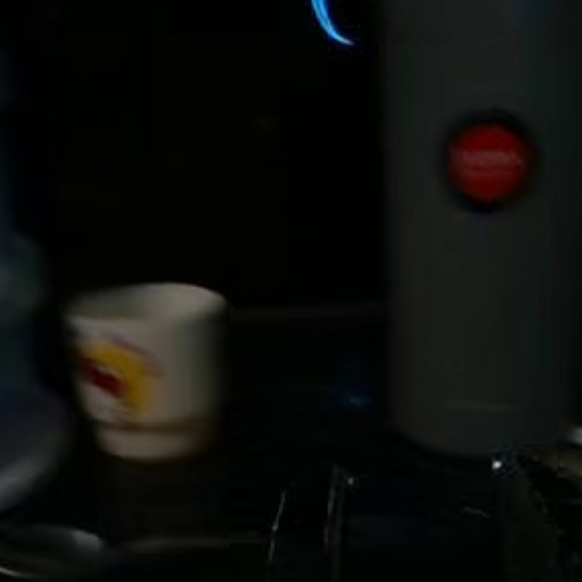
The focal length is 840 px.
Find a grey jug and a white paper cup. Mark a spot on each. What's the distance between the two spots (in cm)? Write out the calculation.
Grey jug: at (494, 195), depth ~ 41.6 cm
White paper cup: at (146, 365), depth ~ 44.8 cm
Gap in the image plane ~ 19.9 cm
Depth gap = 44.8 - 41.6 = 3.2 cm
Distance = sqrt(gap in the image plane**2 + depth gap**2) = sqrt(19.9**2 + 3.2**2) = 20.2 cm
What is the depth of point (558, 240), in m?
0.432
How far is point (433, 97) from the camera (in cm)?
40.8
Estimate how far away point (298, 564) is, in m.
0.081
